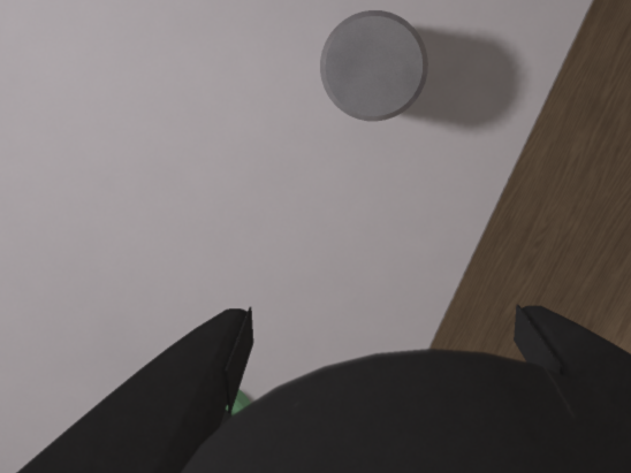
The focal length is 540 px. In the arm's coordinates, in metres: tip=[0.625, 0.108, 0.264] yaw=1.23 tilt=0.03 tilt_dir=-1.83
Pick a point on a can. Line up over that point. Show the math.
Can: at (373, 66)
Spot straight below the gripper: (369, 140)
Gap right in the image ≈ 0.002 m
Gap up in the image ≈ 0.067 m
Image right, in the arm's axes = (cos(yaw), sin(yaw)) = (cos(1.23), sin(1.23)) = (0.334, 0.942)
Image up, in the arm's axes = (-sin(yaw), cos(yaw)) = (-0.942, 0.334)
Move = gap right × image right + gap up × image up = 0.002 × (0.334, 0.942) + 0.067 × (-0.942, 0.334) = (-0.062, 0.024) m
Goal = tip + move = (0.625, 0.108) + (-0.062, 0.024) = (0.563, 0.132) m
Length of the move = √((-0.062)² + 0.024²) = 0.066 m
Lined up before the move (within 0.02 m)? 0.066 ≥ 0.02, so no
